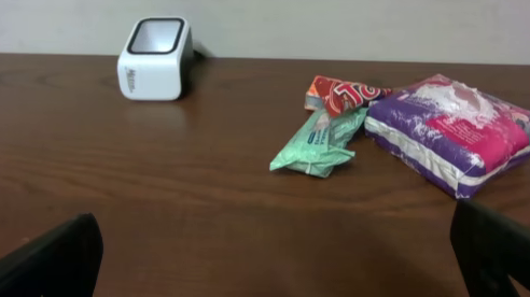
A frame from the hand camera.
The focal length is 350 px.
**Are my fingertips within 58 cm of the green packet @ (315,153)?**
Yes.

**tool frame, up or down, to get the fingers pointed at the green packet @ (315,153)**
down

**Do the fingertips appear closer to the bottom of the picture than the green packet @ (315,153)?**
Yes.

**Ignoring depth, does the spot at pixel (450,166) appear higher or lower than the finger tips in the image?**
Higher.

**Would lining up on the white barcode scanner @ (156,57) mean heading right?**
No.

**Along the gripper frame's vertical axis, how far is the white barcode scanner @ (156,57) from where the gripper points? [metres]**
down 0.062

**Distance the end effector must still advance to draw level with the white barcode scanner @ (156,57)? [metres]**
0.393

